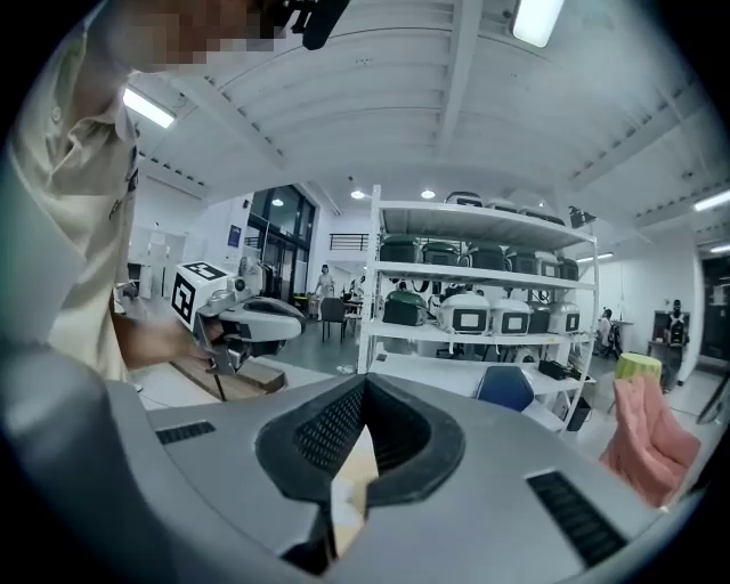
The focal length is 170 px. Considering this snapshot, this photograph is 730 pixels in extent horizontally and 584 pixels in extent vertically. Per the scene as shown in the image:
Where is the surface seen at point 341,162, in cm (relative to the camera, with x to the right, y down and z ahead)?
(-30.6, -146.4, 169.6)

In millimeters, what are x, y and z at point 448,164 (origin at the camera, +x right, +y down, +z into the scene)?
(850, -1322, 1479)

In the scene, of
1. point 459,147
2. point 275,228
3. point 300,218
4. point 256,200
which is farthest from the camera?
point 300,218

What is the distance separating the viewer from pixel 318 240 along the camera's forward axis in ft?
21.647

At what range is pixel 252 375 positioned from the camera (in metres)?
1.601

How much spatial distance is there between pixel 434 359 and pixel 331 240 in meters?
6.720

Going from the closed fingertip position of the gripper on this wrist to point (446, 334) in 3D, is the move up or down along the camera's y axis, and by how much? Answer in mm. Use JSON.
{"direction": "down", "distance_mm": 228}

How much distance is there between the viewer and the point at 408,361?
148.1cm

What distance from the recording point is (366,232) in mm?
6957

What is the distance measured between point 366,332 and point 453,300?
60.3cm

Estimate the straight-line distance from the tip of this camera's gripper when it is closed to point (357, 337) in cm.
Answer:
333.9

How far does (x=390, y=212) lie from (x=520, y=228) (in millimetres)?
1053

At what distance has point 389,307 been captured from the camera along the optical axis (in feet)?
4.134

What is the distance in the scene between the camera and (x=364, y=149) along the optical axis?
1650 mm

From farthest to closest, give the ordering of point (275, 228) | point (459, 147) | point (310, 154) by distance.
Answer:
point (275, 228) > point (310, 154) > point (459, 147)

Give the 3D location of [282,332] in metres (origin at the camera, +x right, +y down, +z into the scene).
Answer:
(-0.102, 0.051, 0.188)

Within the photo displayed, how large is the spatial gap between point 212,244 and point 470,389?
14.025 ft

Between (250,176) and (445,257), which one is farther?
(250,176)

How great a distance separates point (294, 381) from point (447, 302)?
191.5cm

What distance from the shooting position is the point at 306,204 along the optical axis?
238.65 inches

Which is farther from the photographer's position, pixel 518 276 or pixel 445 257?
pixel 445 257

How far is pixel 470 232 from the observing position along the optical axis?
134.8 cm

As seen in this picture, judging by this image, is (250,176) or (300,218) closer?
(250,176)

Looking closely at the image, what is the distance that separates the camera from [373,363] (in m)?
1.371

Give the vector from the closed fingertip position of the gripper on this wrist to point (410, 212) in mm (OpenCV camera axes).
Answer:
(305, -604, 1040)

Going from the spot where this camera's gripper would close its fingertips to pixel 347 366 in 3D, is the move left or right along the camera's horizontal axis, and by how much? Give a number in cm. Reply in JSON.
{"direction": "left", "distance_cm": 24.8}

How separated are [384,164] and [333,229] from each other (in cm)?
600.0
